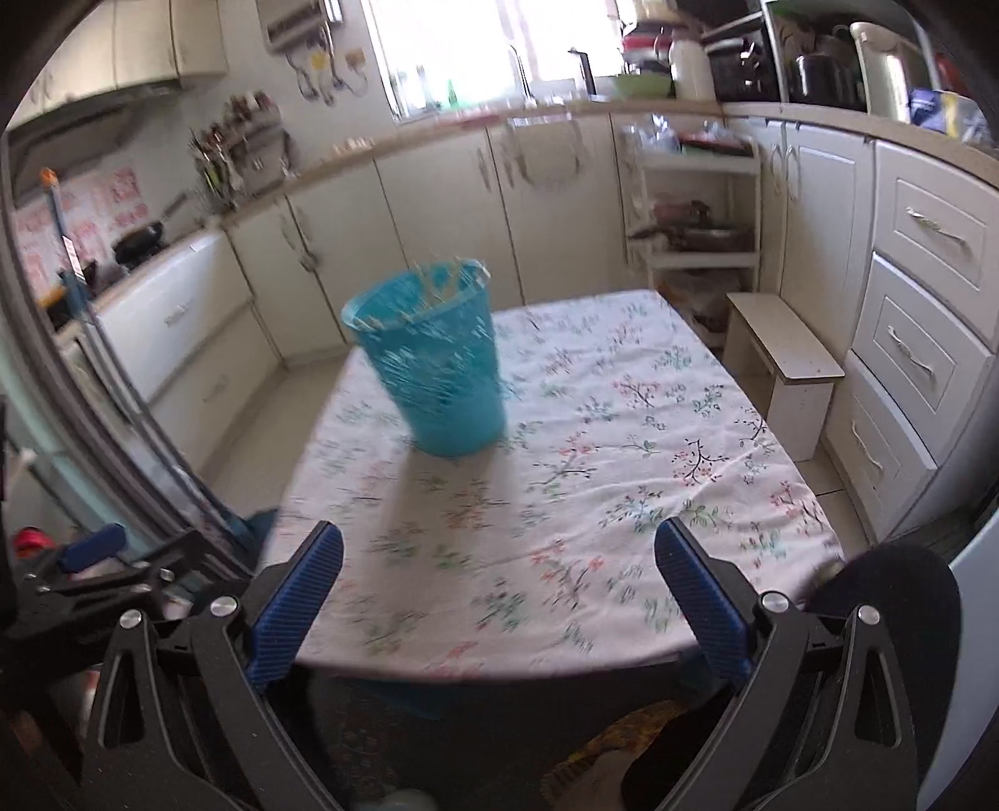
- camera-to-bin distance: 295mm.
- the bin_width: 107mm.
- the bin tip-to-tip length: 198mm.
